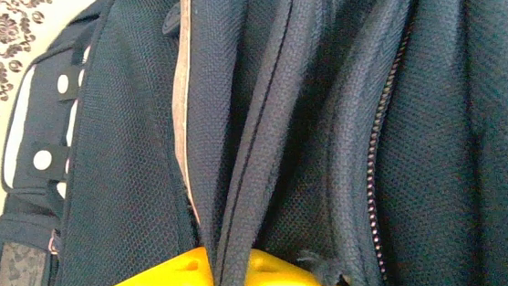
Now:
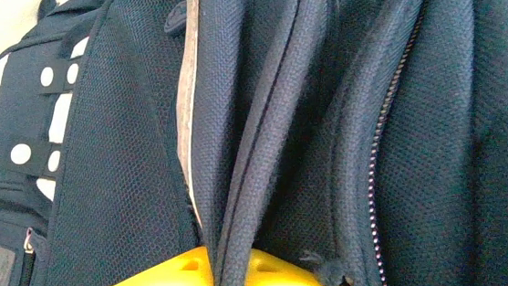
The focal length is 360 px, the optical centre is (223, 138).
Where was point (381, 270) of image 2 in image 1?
moved
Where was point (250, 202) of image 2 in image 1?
moved
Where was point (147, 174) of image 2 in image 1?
moved
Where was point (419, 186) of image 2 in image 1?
moved
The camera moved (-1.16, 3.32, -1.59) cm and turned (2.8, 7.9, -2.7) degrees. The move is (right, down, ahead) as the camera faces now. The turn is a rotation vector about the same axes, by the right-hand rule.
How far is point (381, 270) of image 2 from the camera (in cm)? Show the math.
Same point in image 1: it moved, so can't triangulate
Estimated depth: about 7.9 cm
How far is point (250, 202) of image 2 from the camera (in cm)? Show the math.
Same point in image 1: it moved, so can't triangulate
Estimated depth: about 7.0 cm
